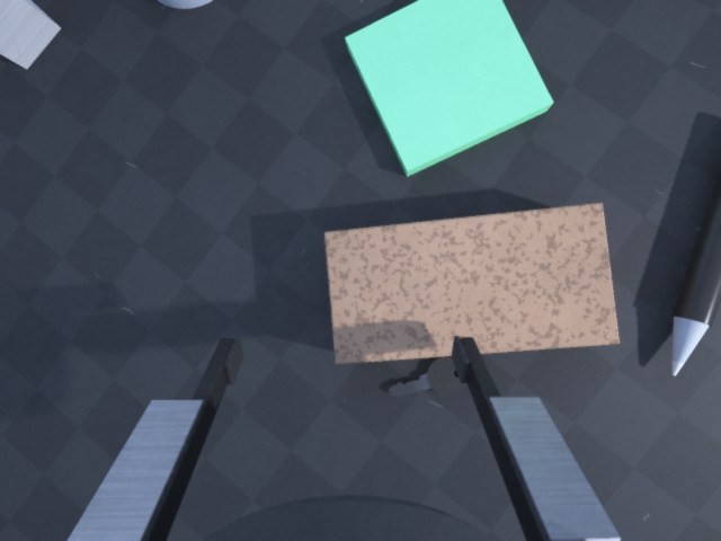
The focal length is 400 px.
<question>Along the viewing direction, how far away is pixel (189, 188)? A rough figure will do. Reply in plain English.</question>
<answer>The range from the camera to pixel (189, 188) is 21 centimetres.</answer>
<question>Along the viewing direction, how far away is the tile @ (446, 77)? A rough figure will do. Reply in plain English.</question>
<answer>The range from the camera to the tile @ (446, 77) is 19 centimetres.</answer>
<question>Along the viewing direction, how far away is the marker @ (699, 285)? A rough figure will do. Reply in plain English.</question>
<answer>The range from the camera to the marker @ (699, 285) is 17 centimetres.</answer>
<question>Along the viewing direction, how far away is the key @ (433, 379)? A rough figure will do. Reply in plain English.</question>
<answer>The range from the camera to the key @ (433, 379) is 19 centimetres.</answer>
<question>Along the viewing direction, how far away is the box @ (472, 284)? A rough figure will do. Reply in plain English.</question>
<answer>The range from the camera to the box @ (472, 284) is 17 centimetres.</answer>
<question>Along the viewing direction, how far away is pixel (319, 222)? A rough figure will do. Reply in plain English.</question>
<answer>The range from the camera to pixel (319, 222) is 21 centimetres.</answer>
